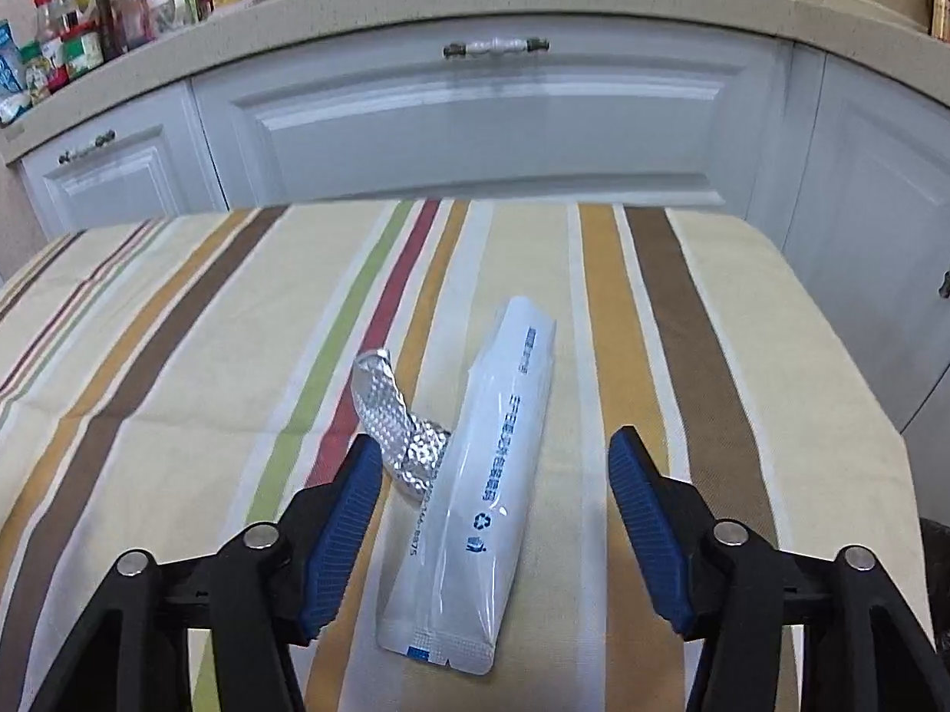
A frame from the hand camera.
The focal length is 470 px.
farther object (the long white plastic wrapper | the foil at <412, 445>): The foil.
range the long white plastic wrapper at <442, 614> to the foil at <412, 445>: 0.066 meters.
the long white plastic wrapper width across: 0.028 meters.
